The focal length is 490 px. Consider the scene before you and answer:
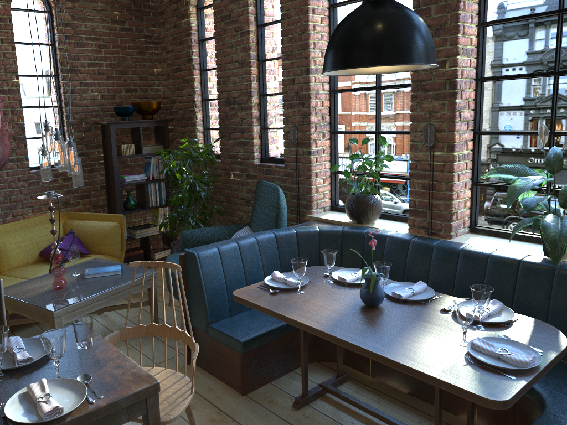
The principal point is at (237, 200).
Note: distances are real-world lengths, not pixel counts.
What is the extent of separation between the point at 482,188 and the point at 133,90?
3755mm

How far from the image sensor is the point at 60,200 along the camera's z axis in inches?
201

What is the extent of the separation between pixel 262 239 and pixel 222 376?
956 millimetres

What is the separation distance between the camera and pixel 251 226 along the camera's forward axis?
439cm

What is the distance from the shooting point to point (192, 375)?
221 centimetres

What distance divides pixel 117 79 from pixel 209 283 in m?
3.09

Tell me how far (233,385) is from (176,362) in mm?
756

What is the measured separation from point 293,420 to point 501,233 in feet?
5.87

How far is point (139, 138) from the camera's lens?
527cm

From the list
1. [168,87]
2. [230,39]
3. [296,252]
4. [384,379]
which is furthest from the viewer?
[168,87]

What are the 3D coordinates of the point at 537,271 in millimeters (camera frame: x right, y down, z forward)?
(1626, 387, 2641)

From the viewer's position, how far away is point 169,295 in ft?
14.5

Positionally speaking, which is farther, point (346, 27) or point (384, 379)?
point (384, 379)

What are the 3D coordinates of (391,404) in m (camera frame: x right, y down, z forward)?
(0.90, 1.18, 2.82)

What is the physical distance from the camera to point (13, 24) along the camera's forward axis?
15.6 ft

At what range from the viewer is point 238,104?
4.65m

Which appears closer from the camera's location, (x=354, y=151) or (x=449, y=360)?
(x=449, y=360)

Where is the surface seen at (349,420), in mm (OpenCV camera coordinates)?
(620, 1215, 2690)

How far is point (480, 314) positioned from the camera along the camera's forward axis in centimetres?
226

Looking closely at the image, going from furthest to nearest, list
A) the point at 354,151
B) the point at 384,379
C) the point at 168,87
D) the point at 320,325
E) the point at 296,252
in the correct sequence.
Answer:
the point at 168,87 > the point at 354,151 > the point at 296,252 > the point at 384,379 > the point at 320,325

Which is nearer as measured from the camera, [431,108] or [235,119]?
[431,108]

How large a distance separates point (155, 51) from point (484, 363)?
187 inches

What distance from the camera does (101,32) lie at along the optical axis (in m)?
5.18
